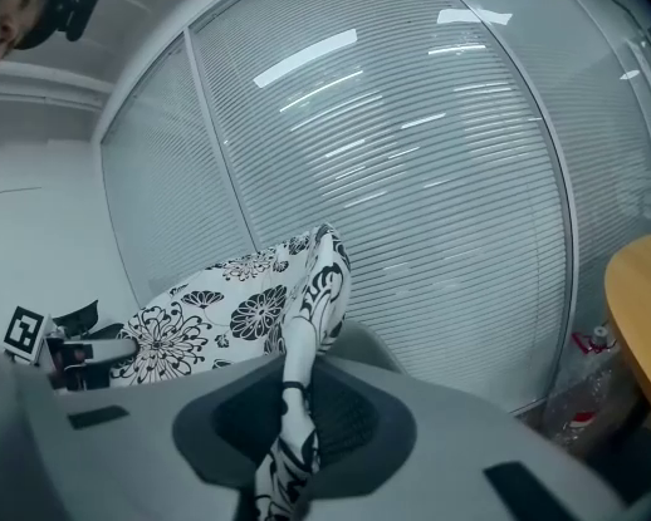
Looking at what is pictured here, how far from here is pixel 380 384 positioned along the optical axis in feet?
0.223

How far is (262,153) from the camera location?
331 mm

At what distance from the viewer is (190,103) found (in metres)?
0.349

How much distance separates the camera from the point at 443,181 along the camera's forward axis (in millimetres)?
305

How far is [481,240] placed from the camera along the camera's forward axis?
312 mm

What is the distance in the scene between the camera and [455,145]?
0.280 meters
